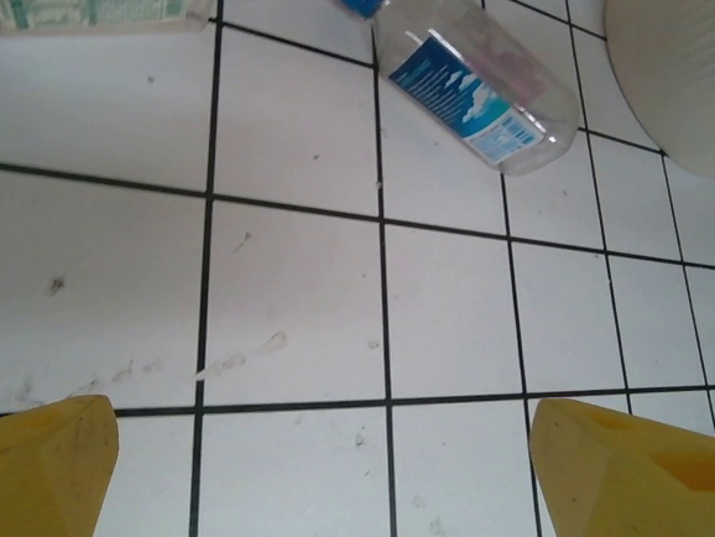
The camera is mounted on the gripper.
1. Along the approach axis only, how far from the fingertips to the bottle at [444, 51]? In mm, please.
215 mm
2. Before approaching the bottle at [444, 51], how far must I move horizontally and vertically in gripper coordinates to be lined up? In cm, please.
7 cm to the right, then 5 cm up
